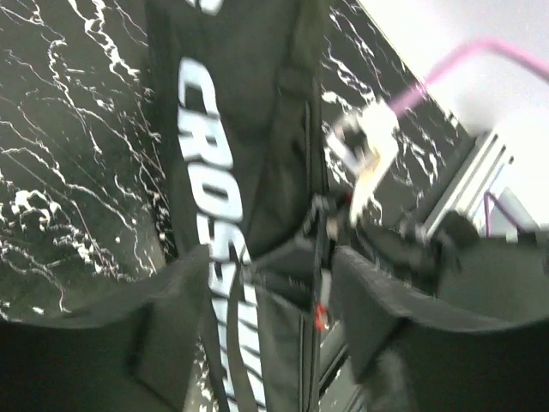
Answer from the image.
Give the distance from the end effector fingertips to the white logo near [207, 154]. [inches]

6.1

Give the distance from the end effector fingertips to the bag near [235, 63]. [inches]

6.0

